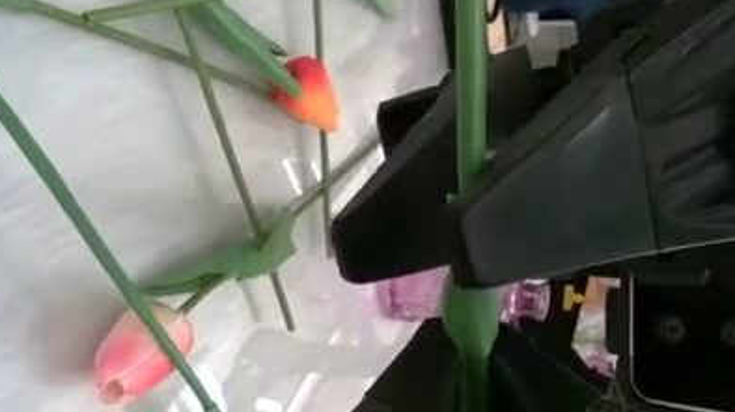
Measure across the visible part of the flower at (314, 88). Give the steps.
True size ≈ 3.3 cm
Opposite edges: (300, 120), (324, 68)
Size in the image = √((324 − 300)² + (120 − 68)²) = 57 px
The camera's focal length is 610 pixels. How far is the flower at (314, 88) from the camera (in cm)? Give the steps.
Distance from the camera = focal length × true size ÷ size in the image = 610 × 3.3 ÷ 57 = 35.3 cm
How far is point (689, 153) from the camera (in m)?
0.100
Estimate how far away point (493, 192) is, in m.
0.085
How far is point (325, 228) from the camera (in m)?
0.405
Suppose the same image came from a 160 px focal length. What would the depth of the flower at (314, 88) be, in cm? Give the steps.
Distance from the camera = focal length × true size ÷ size in the image = 160 × 3.3 ÷ 57 = 9.3 cm
